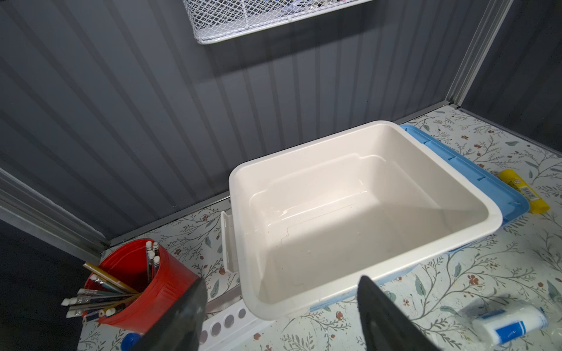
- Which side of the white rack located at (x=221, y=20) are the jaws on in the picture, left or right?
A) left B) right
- B) right
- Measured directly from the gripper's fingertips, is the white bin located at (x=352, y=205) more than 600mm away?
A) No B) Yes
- A) No
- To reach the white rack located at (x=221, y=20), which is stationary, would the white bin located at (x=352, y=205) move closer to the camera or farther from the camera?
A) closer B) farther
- A) closer
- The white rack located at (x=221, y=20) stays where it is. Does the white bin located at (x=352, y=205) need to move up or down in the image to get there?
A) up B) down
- A) up
